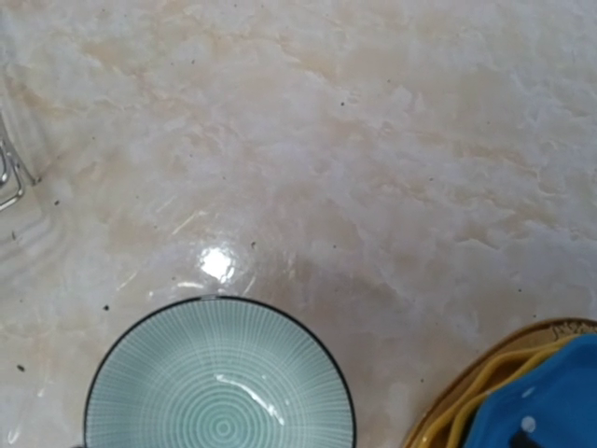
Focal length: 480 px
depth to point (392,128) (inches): 11.4
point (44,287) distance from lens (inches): 9.8
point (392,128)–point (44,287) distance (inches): 8.9
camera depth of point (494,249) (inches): 10.6
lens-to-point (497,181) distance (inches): 11.1
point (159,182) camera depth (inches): 10.7
